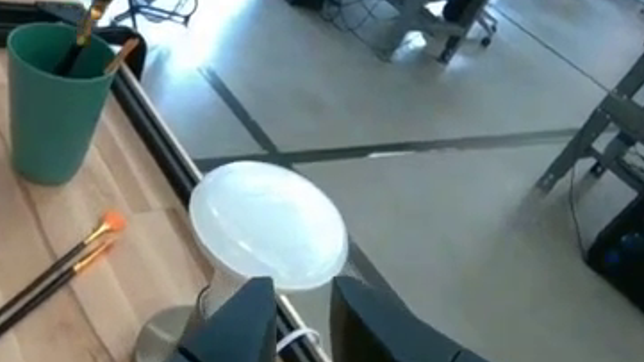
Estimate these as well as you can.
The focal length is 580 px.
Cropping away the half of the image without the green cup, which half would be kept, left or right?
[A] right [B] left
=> [B] left
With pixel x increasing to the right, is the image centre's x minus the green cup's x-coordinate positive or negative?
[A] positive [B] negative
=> [A] positive
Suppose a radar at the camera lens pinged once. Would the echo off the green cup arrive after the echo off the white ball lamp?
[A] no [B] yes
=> [B] yes
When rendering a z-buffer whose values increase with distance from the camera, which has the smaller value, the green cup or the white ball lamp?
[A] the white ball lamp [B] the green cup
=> [A] the white ball lamp
